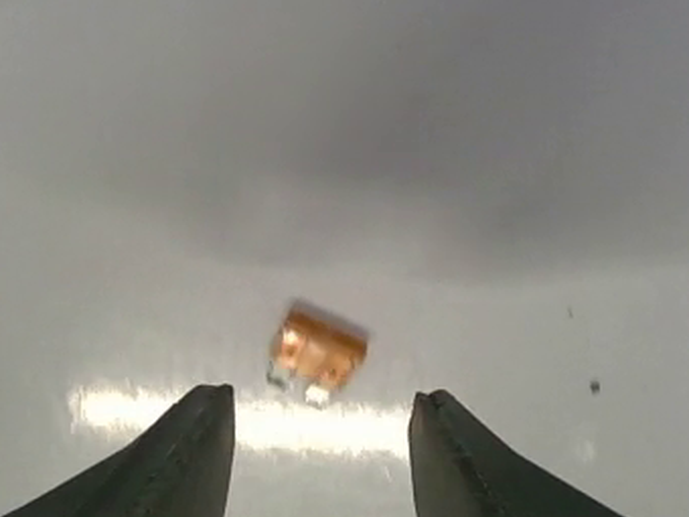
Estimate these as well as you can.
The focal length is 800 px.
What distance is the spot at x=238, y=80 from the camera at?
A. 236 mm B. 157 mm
B. 157 mm
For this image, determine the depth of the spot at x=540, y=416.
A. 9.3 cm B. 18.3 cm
B. 18.3 cm
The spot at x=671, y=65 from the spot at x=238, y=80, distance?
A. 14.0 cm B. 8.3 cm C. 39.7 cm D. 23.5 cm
B. 8.3 cm
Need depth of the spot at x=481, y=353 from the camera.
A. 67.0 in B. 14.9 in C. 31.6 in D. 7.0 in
D. 7.0 in
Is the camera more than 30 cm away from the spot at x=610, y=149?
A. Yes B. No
B. No
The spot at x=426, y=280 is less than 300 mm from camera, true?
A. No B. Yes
B. Yes
